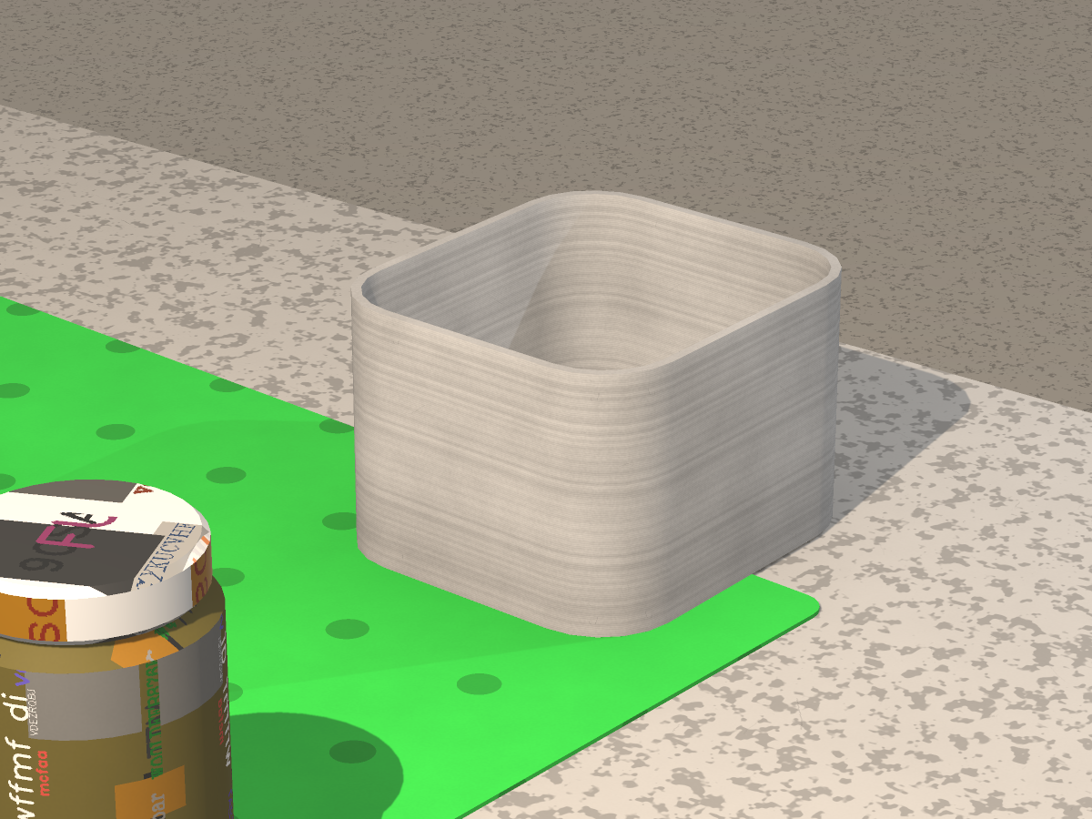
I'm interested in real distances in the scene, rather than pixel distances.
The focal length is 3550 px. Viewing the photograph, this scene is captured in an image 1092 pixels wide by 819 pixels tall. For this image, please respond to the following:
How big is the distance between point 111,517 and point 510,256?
303 mm

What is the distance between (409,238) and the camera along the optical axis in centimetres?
135.1

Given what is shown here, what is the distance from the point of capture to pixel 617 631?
1.048 metres

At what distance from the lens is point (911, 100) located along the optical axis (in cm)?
371.9

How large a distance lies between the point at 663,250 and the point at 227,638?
0.202 metres

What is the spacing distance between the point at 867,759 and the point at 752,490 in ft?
0.389

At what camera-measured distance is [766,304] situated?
112.4 centimetres

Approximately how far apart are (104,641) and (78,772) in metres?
0.033

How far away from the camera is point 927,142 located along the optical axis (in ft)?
11.808

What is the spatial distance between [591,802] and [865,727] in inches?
3.48

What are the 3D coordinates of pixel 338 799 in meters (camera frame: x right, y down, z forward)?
(-0.056, 0.105, 0.961)

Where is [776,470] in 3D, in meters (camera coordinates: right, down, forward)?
(0.070, 0.019, 1.082)

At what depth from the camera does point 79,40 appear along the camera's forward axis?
3.904 metres

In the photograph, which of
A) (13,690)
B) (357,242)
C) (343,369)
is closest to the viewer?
(13,690)

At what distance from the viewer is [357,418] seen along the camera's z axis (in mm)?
1083

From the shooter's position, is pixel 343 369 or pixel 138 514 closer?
pixel 138 514

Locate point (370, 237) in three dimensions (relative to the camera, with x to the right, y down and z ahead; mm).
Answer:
(-67, -66, 1353)

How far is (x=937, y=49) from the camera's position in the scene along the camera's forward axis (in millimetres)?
3876

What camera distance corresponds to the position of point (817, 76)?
3790mm

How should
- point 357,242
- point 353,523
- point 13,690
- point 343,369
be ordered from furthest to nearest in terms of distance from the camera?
point 357,242 → point 343,369 → point 353,523 → point 13,690

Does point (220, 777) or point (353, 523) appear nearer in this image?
point (220, 777)

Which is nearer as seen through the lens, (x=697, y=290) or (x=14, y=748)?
(x=14, y=748)

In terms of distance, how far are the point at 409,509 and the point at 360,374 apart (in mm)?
43
